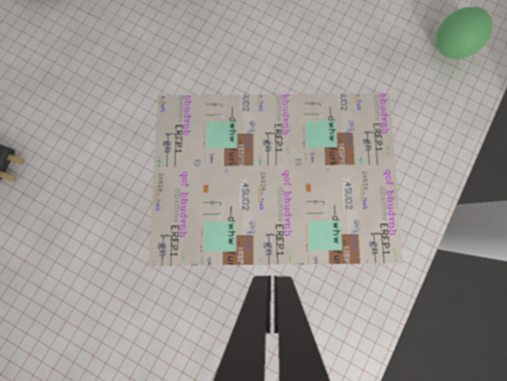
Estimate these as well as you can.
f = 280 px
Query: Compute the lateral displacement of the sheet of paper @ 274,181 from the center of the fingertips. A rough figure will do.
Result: Roughly 2 millimeters right.
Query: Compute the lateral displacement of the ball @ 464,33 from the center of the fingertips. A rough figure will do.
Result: Roughly 216 millimeters right.
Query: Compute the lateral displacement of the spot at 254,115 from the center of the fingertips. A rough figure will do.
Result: Roughly 24 millimeters left.
